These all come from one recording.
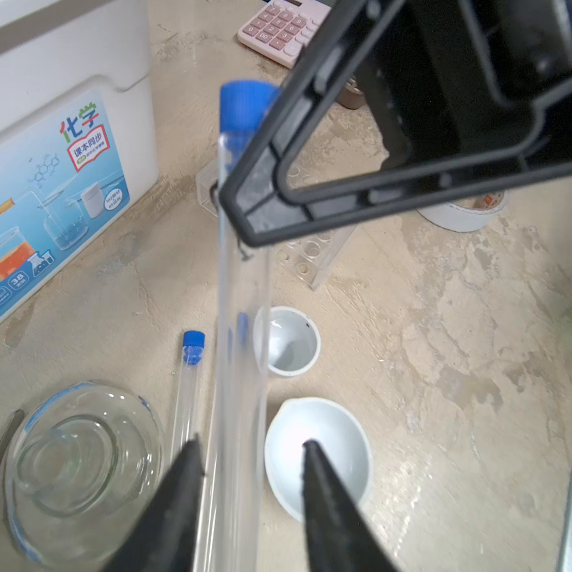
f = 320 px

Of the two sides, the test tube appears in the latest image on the left.
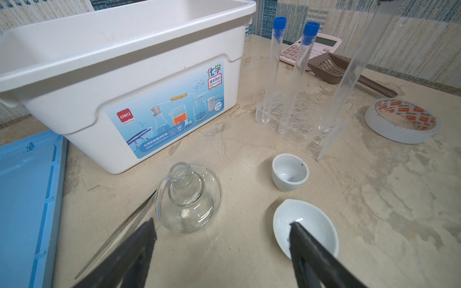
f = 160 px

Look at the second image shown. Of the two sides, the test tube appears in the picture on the right.
